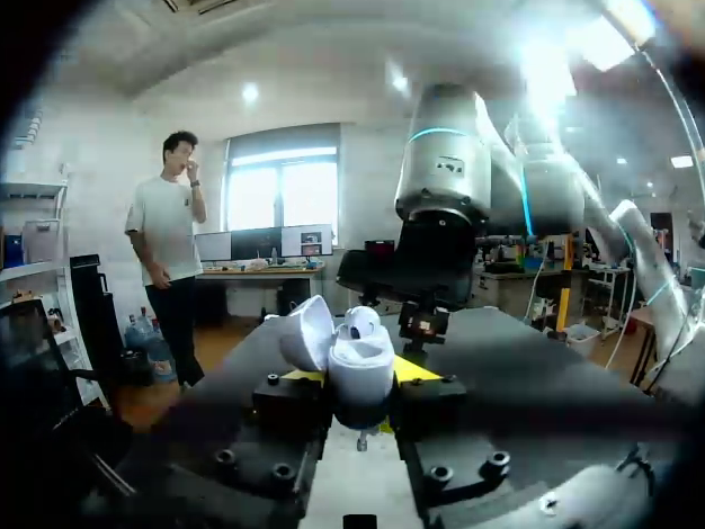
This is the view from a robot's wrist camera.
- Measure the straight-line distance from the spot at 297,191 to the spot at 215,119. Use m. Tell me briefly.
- About 1.50 m apart.
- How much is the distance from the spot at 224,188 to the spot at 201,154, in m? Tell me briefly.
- 0.67 m
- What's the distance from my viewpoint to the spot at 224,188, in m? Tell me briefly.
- Somewhere near 2.86 m.
